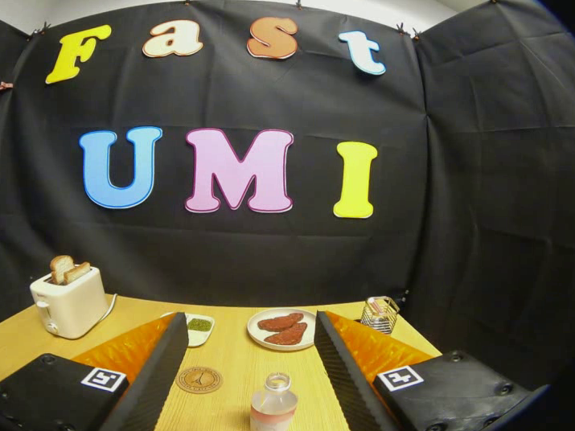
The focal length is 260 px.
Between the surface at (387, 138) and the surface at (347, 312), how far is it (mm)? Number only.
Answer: 749
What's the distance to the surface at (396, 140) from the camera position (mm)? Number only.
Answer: 972
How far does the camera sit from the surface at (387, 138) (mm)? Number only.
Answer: 961
